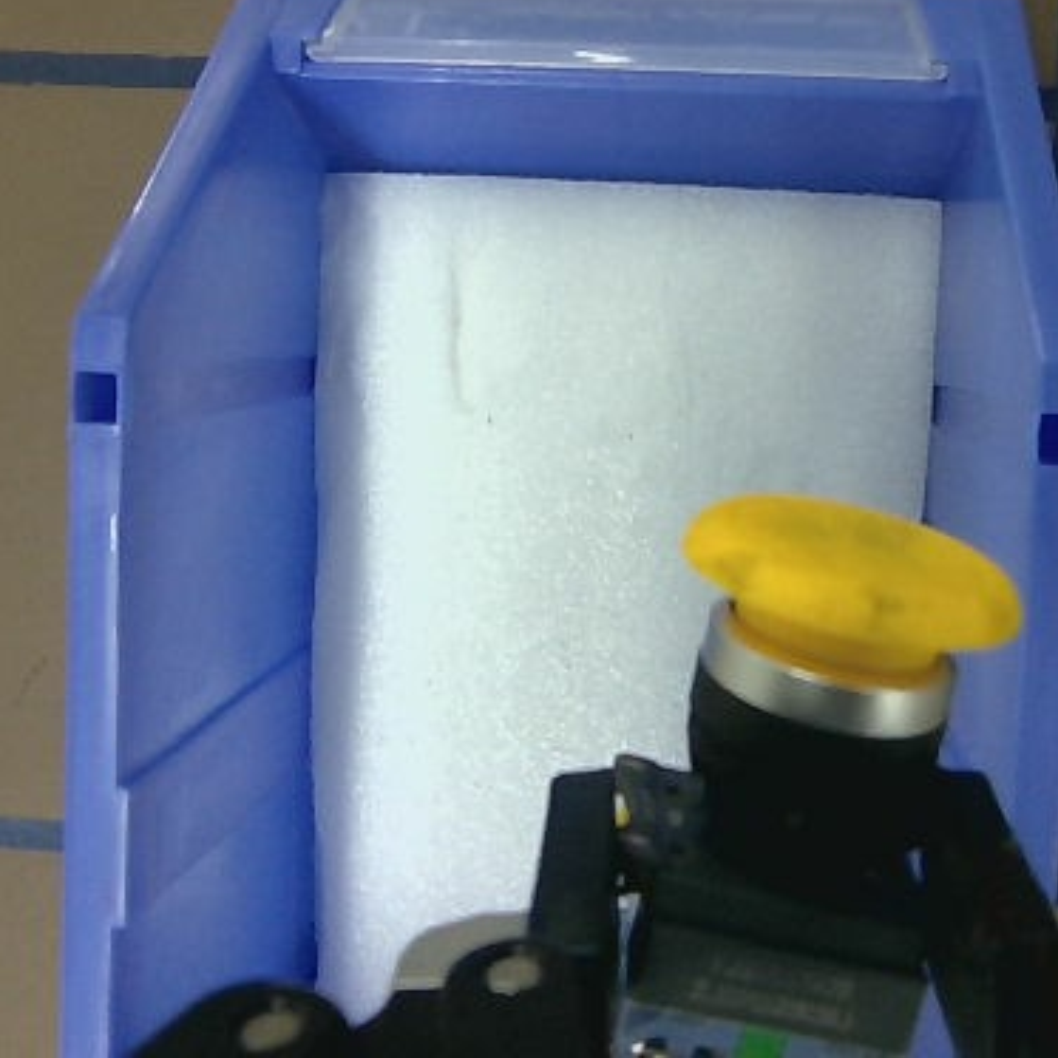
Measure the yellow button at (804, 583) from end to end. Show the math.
Physical size ≈ 3.7 cm
Opposite edges: (687, 557), (1016, 630)
Size in pixels = √((1016 − 687)² + (630 − 557)²) = 337 px
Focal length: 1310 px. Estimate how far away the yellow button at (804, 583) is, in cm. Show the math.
Depth = focal length × physical size / size in pixels = 1310 × 3.7 / 337 = 14.4 cm
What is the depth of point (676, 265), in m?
0.364
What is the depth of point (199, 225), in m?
0.293
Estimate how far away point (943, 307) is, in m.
0.353
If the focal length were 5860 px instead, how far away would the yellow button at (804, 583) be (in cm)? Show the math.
Depth = focal length × physical size / size in pixels = 5860 × 3.7 / 337 = 64.3 cm
